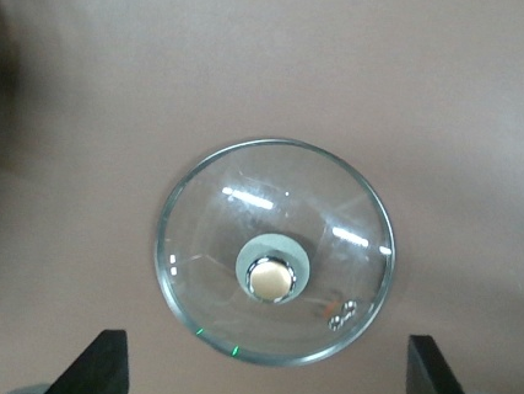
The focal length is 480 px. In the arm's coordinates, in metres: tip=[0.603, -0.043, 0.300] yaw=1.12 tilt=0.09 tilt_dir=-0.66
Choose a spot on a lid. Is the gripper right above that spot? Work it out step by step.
Lid: pixel (276, 249)
Spot straight below the gripper: (294, 188)
Gap right in the image ≈ -0.016 m
Gap up in the image ≈ -0.049 m
Image right, in the arm's axes = (cos(yaw), sin(yaw)) = (cos(1.12), sin(1.12)) = (0.436, 0.900)
Image up, in the arm's axes = (-sin(yaw), cos(yaw)) = (-0.900, 0.436)
Move = gap right * image right + gap up * image up = -0.016 * (0.436, 0.900) + (-0.049) * (-0.900, 0.436) = (0.037, -0.036) m
Goal = tip + move = (0.603, -0.043) + (0.037, -0.036) = (0.640, -0.079) m
Distance to move = sqrt(0.037^2 + (-0.036)^2) = 0.052 m
Lined up (within 0.02 m)? 0.052 >= 0.02, so no
